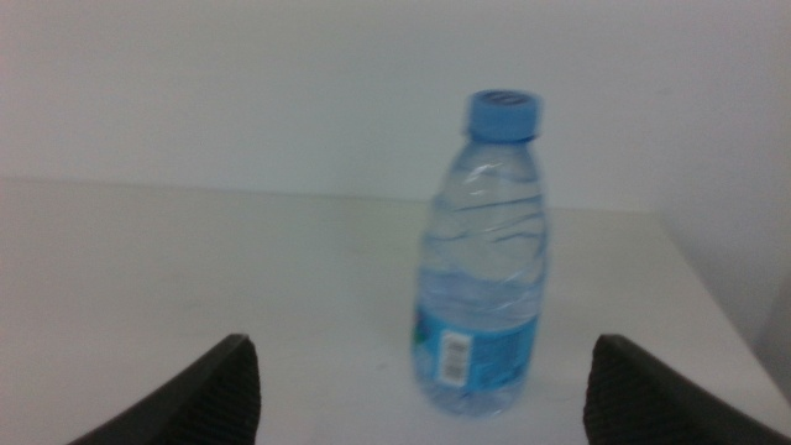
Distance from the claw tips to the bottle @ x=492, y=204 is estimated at 5.7 inches.
